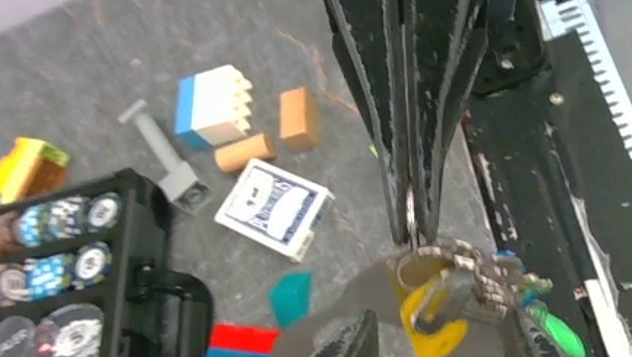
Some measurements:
From where the picture was taken, the surface at <344, 16> is about 16.0 cm away.
The depth of the surface at <130, 87> is 74.7 cm.
Of the surface at <38, 319> and the surface at <594, 249>, the one with the larger depth is the surface at <38, 319>.
The surface at <196, 69> sits 71.4 cm from the camera.
Looking through the camera, the surface at <173, 170> is about 62.4 cm away.
The surface at <168, 103> sits 70.9 cm from the camera.
A string stretched from the surface at <168, 103> to the surface at <344, 16> would measure 57.1 cm.
Straight-line distance, the surface at <38, 319> to the surface at <196, 69>: 29.2 cm.
